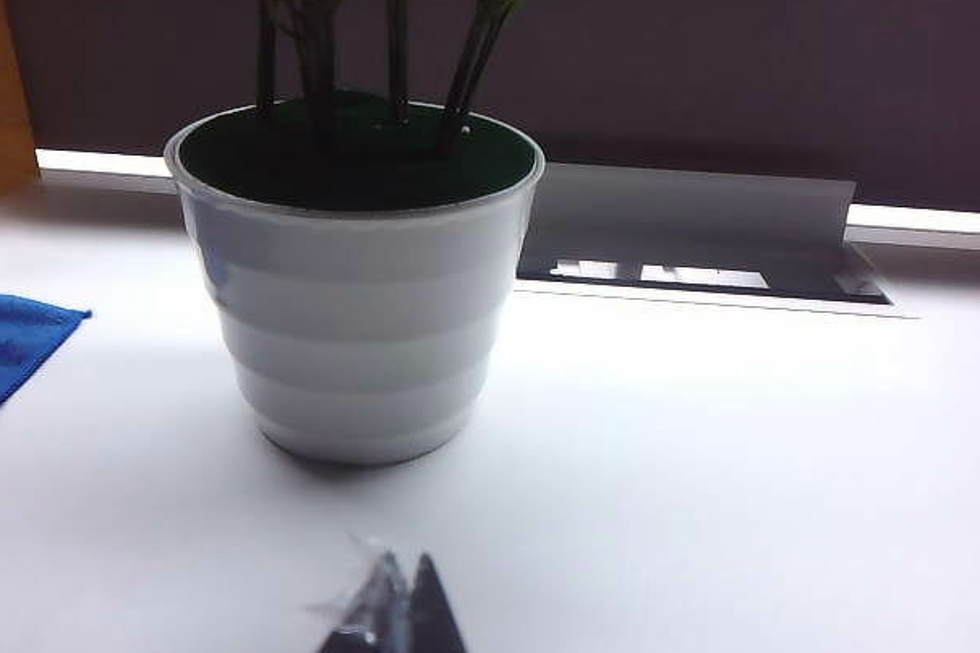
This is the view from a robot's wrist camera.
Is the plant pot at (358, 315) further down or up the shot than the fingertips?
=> up
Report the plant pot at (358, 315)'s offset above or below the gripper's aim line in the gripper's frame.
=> down: 6.7 centimeters
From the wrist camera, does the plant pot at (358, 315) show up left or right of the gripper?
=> left
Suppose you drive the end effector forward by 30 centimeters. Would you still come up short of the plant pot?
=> no
